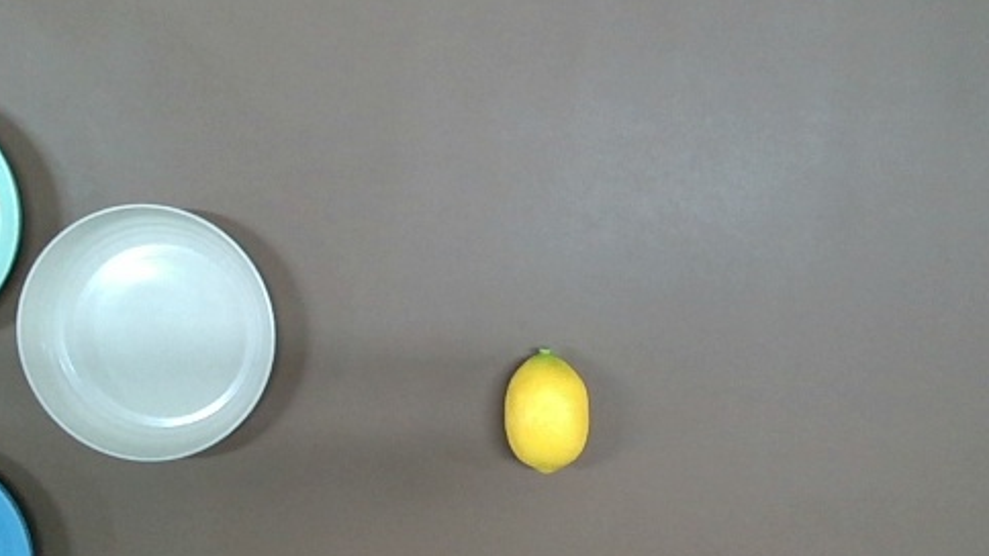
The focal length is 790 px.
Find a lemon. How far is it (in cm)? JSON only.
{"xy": [546, 409], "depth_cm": 56.7}
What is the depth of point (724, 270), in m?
0.627
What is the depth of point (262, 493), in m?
0.637
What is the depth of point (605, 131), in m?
0.621
